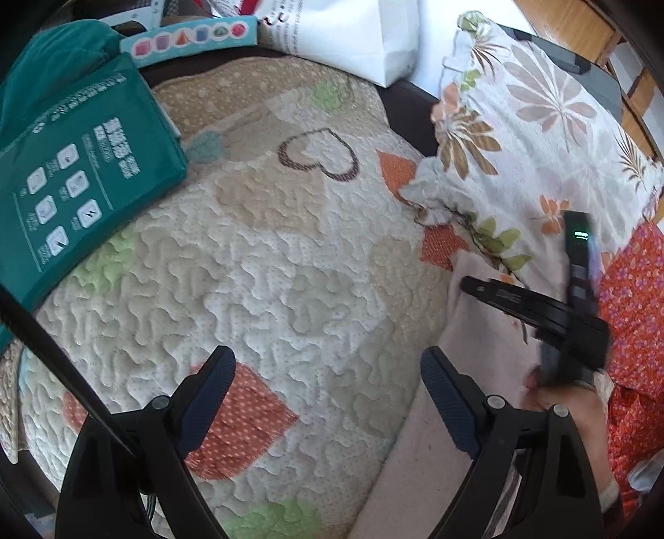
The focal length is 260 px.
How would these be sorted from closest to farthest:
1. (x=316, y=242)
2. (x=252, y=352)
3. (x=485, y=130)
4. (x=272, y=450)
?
(x=272, y=450) → (x=252, y=352) → (x=316, y=242) → (x=485, y=130)

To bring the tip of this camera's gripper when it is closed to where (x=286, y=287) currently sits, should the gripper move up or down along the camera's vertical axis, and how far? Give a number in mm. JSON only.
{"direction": "up", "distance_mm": 27}

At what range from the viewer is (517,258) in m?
0.311

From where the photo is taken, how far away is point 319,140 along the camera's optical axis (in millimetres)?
318

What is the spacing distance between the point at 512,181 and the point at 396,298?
25.0 centimetres

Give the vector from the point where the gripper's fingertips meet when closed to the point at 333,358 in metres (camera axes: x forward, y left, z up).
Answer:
(0.067, -0.004, -0.030)

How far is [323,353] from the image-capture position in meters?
0.198

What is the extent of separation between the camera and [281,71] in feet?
1.011

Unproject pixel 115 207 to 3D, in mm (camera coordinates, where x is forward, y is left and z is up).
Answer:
(156, 181, 61)

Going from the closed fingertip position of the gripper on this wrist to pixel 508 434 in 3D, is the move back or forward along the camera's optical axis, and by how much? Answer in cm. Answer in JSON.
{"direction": "back", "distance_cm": 8.0}

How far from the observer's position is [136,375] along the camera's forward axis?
13.8 centimetres

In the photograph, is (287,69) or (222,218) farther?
(287,69)

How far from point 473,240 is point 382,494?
0.343m

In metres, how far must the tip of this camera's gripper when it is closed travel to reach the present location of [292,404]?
0.076

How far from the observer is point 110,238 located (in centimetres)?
16.7

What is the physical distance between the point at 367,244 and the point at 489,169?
221 millimetres

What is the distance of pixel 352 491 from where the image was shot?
152mm

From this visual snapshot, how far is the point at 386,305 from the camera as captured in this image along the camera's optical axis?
9.43 inches

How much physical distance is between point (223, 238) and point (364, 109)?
15.67 inches

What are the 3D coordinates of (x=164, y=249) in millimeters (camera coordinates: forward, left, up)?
(184, 139, 25)

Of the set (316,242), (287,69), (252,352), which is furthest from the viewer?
(287,69)

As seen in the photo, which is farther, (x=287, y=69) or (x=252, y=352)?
(x=287, y=69)

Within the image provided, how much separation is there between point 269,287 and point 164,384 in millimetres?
117

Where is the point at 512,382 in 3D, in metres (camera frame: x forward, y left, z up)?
(0.251, -0.243, -0.137)

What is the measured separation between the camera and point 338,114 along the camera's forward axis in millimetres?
383

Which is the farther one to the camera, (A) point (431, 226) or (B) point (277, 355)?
(A) point (431, 226)

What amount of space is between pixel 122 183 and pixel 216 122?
0.157 m
